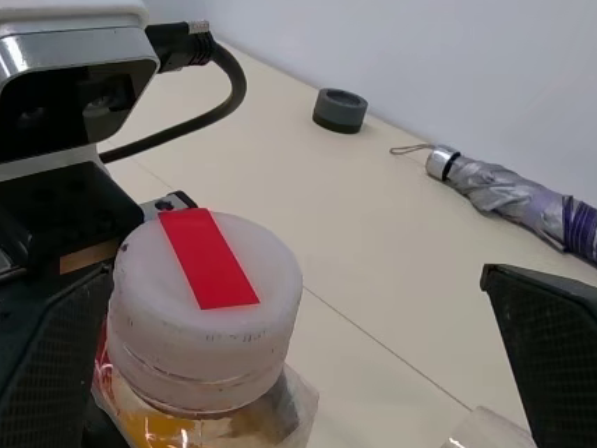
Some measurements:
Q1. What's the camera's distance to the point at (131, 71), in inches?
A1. 5.2 in

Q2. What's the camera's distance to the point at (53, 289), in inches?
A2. 3.1 in

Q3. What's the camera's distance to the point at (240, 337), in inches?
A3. 4.4 in

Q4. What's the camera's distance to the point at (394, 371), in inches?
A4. 13.8 in

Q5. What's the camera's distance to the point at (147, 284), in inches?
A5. 4.6 in

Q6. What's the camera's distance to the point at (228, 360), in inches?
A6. 4.5 in

